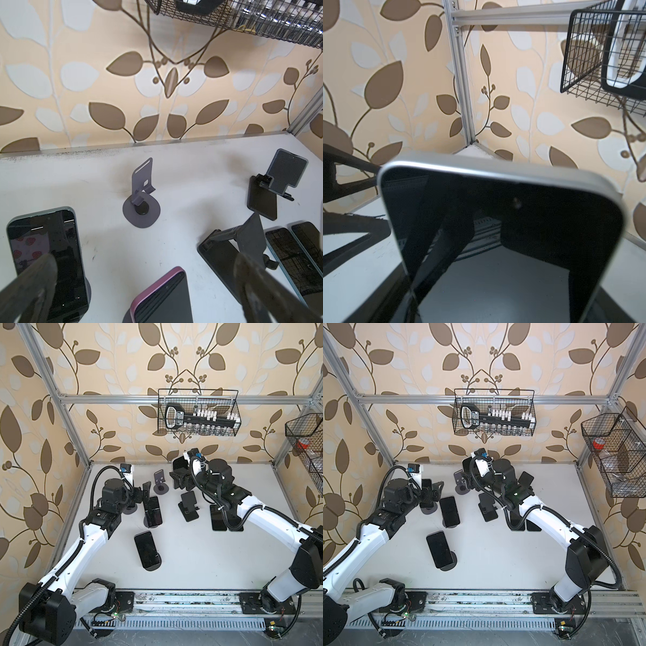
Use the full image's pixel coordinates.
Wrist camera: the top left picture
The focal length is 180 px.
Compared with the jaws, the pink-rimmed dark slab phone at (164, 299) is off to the right.
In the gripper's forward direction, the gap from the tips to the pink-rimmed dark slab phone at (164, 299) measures 5.0 cm.
